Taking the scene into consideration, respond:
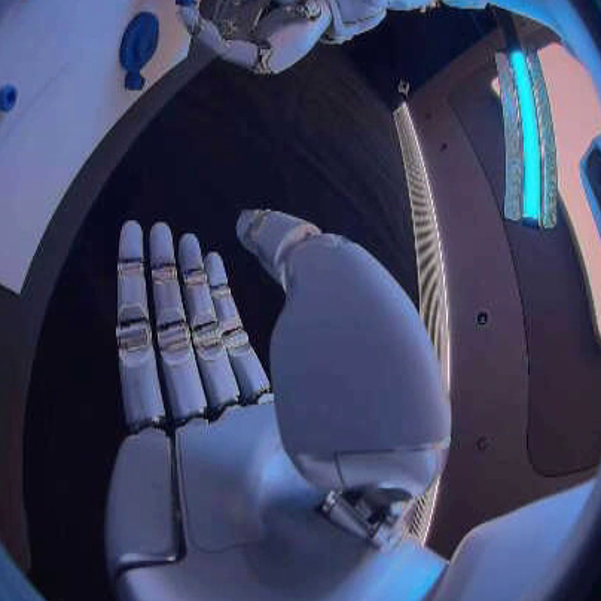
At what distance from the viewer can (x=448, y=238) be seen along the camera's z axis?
155.9 cm

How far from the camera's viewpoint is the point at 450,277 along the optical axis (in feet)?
4.96

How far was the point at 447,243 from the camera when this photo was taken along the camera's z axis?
1570 mm

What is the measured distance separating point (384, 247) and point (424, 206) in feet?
3.13

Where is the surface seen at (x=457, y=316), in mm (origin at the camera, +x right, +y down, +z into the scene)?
(1320, 121, 1405)

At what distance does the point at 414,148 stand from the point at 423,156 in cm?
20.0

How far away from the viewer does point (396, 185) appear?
1713 millimetres

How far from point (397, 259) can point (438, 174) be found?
1.05 m

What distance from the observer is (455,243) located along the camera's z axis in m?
1.49

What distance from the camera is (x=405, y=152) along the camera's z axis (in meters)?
2.07

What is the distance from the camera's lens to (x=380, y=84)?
1.96m

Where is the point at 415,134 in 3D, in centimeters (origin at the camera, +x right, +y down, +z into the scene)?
(149.2, -161.1, 194.0)

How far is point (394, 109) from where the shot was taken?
7.310 feet

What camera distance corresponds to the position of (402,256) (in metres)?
1.56

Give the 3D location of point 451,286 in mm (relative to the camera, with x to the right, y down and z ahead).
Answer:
(1328, -79, 1488)
